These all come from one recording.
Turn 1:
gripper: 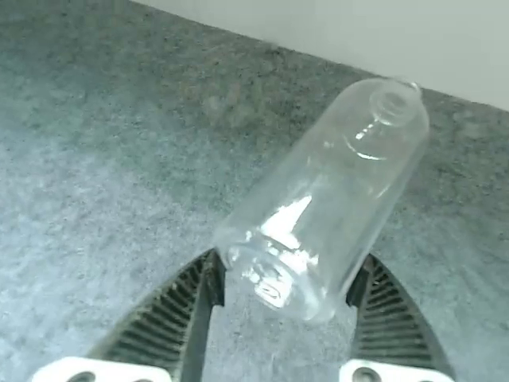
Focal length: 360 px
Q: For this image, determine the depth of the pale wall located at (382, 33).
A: About 0.261 m.
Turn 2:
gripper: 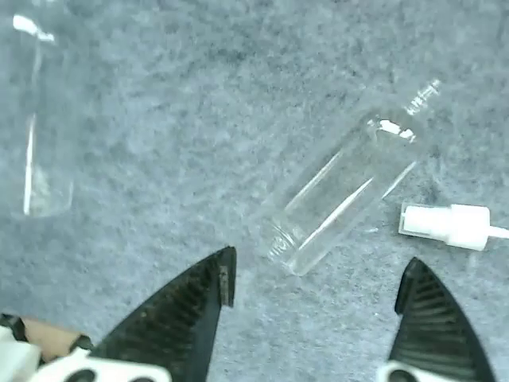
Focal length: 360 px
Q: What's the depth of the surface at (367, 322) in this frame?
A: About 0.228 m.
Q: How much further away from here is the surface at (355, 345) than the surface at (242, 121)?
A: About 0.043 m.
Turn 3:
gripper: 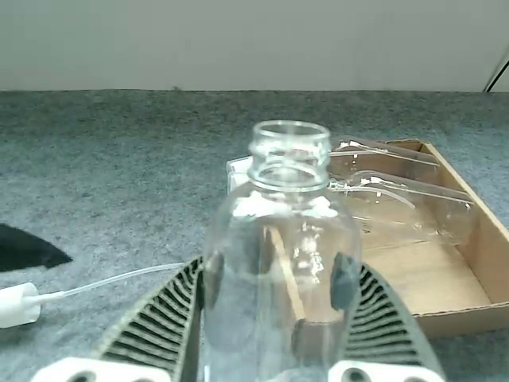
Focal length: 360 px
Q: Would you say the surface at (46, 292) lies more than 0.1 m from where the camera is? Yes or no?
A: Yes.
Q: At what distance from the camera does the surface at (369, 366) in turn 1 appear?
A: About 0.080 m.
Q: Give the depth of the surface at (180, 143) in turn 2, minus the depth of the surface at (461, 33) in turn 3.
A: -0.243 m.
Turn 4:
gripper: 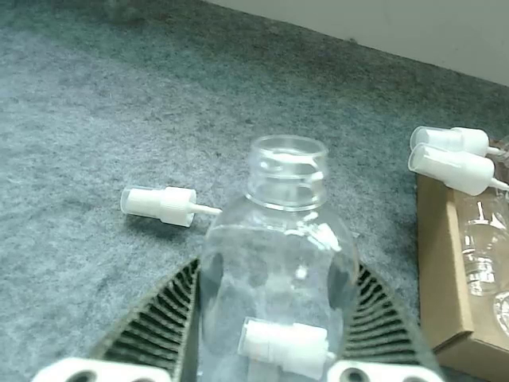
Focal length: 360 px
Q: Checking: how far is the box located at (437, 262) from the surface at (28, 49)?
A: About 0.370 m.
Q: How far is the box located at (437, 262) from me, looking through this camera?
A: About 0.205 m.
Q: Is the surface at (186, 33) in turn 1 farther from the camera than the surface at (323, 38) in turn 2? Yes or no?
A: Yes.
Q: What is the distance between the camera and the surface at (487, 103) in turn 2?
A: About 0.182 m.
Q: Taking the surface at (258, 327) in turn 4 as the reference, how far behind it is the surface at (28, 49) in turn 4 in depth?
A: About 0.224 m.
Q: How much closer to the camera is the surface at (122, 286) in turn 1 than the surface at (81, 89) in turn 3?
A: 0.257 m.
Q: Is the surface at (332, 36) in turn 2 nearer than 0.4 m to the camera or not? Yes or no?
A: Yes.
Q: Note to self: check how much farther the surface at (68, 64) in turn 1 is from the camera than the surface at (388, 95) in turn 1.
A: About 0.138 m.
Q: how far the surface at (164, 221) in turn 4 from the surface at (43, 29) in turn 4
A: About 0.262 m.
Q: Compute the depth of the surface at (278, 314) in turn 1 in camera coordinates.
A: About 0.180 m.
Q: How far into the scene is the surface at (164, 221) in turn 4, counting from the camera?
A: About 0.217 m.
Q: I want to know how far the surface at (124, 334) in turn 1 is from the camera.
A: About 0.091 m.
